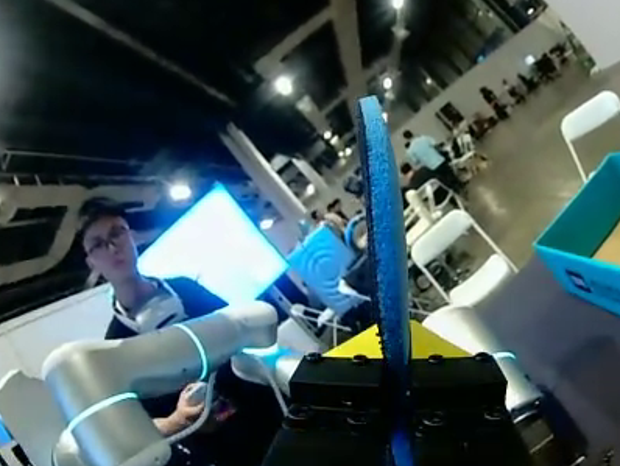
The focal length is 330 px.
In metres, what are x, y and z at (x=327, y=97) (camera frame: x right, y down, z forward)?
(0.307, -3.088, 7.110)

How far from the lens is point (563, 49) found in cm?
436.4

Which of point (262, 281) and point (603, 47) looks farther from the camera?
point (603, 47)

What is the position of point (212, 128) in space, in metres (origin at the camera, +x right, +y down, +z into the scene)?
(-1.991, -1.942, 6.031)

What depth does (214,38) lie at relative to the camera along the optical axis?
459.7cm

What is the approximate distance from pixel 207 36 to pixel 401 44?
4.503 meters

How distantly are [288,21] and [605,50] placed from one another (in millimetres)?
5738

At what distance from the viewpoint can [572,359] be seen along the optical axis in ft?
1.271

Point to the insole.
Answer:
[382, 209]

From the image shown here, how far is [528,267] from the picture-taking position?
28.33 inches

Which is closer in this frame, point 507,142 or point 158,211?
point 507,142

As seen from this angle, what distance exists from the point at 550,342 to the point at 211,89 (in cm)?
606.1

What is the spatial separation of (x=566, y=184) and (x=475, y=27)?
527.6 cm

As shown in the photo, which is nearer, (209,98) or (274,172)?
(209,98)

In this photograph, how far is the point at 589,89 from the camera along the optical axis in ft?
11.590

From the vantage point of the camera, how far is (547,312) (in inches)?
20.92

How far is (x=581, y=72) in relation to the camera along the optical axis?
13.654 ft

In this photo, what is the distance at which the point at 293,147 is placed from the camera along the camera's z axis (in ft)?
23.911
